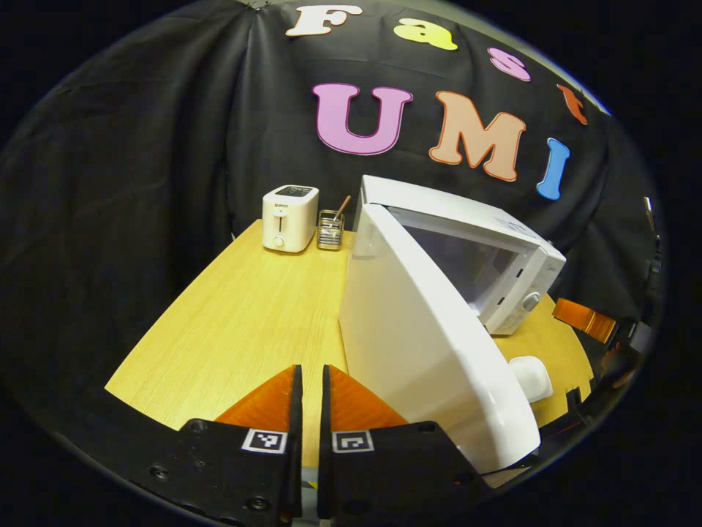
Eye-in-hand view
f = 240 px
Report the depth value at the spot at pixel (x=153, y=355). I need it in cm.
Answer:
Looks like 24.8 cm.
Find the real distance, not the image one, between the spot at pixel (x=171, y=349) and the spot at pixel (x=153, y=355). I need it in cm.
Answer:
Just about 3.8 cm.
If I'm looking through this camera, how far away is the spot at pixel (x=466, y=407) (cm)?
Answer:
Depth: 8.3 cm.
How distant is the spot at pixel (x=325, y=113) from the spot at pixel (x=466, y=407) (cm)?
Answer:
roughly 86.4 cm
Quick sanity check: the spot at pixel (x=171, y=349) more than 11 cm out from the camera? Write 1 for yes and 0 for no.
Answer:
1
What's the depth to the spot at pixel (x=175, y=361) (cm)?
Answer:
The depth is 25.6 cm.
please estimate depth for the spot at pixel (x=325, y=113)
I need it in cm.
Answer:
I'd say 63.6 cm.
